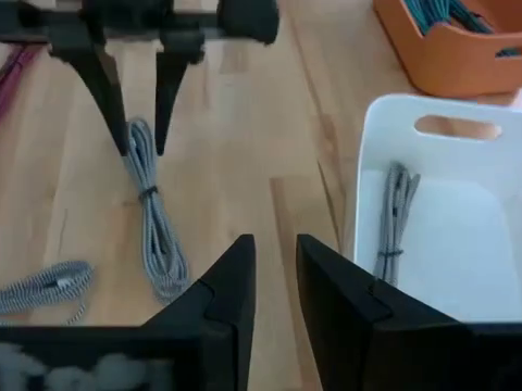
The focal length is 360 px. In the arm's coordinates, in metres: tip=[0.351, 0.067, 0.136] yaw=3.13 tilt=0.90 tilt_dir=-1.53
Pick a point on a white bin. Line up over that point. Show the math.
White bin: pixel (498, 262)
Spot straight below the gripper: (281, 336)
Error right in the image ≈ 0.157 m
Error up in the image ≈ 0.047 m
Image right, in the arm's axes = (cos(yaw), sin(yaw)) = (cos(3.13), sin(3.13)) = (-1.000, 0.012)
Image up, in the arm's axes = (-sin(yaw), cos(yaw)) = (-0.012, -1.000)
Move = error right * image right + error up * image up = 0.157 * (-1.000, 0.012) + 0.047 * (-0.012, -1.000) = (-0.158, -0.045) m
New position = tip + move = (0.351, 0.067) + (-0.158, -0.045) = (0.193, 0.022) m
Length of the move = sqrt((-0.158)^2 + (-0.045)^2) = 0.164 m
Lined up before moving (within 0.02 m)? 0.164 >= 0.02, so no
